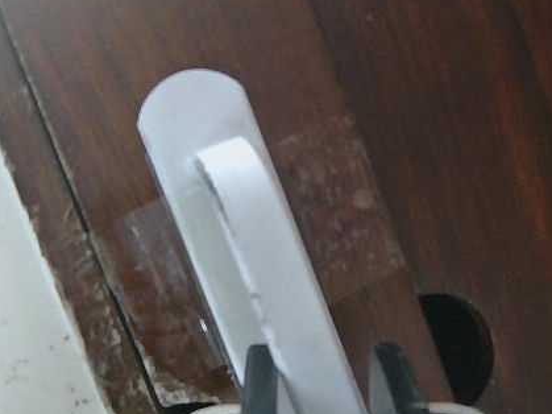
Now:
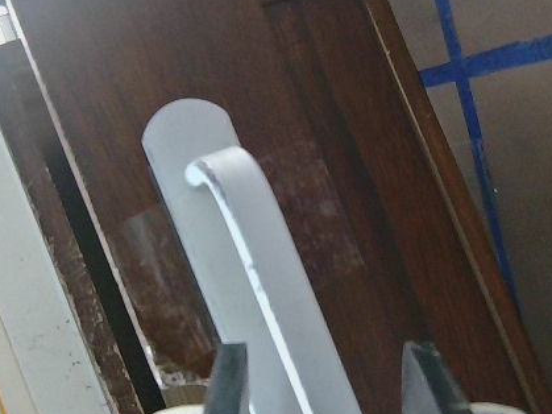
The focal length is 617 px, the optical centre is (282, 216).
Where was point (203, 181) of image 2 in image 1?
moved
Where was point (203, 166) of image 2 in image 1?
moved
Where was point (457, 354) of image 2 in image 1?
out of view
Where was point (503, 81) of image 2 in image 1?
out of view
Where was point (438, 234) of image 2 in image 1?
out of view
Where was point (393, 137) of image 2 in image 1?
out of view
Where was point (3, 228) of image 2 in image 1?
out of view
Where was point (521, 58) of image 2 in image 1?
out of view
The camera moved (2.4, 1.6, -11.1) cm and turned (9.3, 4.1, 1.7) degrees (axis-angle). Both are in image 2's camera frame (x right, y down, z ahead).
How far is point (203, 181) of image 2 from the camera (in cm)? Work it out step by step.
Match in image 1: it moved, so can't triangulate
Depth ≈ 16.8 cm
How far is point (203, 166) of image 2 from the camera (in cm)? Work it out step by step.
Match in image 1: it moved, so can't triangulate
Depth ≈ 16.1 cm
